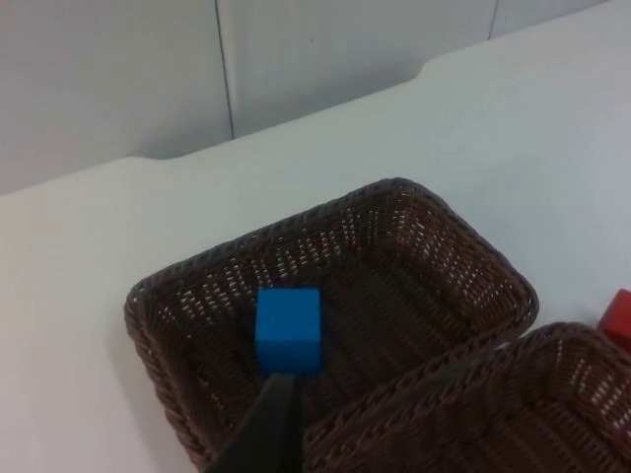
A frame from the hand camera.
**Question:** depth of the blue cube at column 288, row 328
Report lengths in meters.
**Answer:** Roughly 0.454 meters.

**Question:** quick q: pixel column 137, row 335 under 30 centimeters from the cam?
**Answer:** No.

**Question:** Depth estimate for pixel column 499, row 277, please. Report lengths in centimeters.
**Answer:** Roughly 49.9 centimeters.

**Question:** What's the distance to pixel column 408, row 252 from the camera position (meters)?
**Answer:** Roughly 0.572 meters.

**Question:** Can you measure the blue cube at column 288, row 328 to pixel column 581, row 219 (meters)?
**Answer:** Roughly 0.357 meters.

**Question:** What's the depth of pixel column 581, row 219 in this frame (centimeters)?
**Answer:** Roughly 63.3 centimeters.

